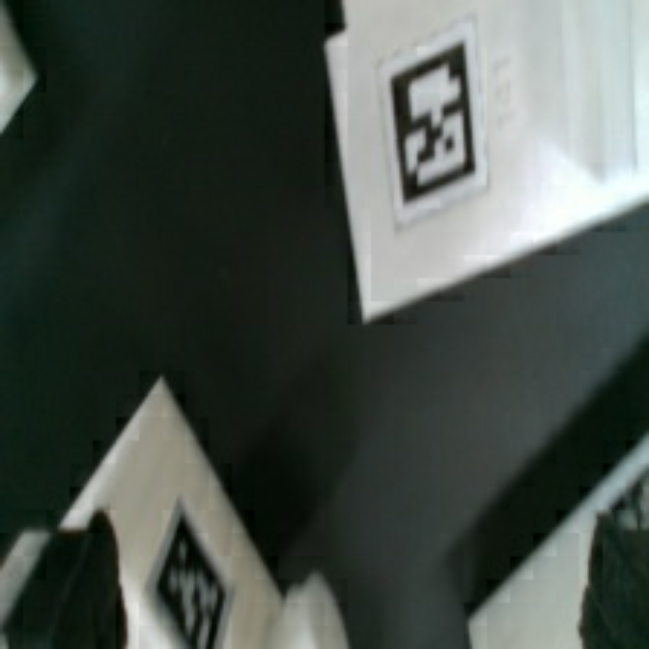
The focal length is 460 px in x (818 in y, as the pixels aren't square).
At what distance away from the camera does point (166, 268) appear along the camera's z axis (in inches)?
5.80

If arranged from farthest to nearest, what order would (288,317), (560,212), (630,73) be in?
1. (288,317)
2. (560,212)
3. (630,73)

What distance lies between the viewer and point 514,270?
0.469 ft

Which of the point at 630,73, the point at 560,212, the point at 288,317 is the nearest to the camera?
the point at 630,73

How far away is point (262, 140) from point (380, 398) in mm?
61

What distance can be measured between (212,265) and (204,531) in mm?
48

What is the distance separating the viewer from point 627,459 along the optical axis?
5.90 inches

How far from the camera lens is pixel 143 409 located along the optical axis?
144mm

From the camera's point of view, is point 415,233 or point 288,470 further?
point 288,470

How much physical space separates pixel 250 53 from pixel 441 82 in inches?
2.17

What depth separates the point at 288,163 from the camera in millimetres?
140

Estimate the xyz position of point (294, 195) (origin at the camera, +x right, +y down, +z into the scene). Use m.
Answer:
(-0.011, -0.022, 0.142)

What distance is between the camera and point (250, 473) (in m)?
0.160

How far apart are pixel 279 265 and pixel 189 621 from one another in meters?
0.064

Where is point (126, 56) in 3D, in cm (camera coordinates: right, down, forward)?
(-6.0, -4.4, 13.6)

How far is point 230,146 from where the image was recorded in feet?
0.458

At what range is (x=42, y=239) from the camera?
14.7cm

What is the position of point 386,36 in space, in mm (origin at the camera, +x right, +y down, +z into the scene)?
(15, -42, 121)

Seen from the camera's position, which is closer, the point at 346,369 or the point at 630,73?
the point at 630,73

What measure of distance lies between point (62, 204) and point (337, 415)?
0.096 metres

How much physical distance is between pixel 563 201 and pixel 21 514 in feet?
0.622

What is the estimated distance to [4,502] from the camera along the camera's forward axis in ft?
0.544

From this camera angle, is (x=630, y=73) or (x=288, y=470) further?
(x=288, y=470)
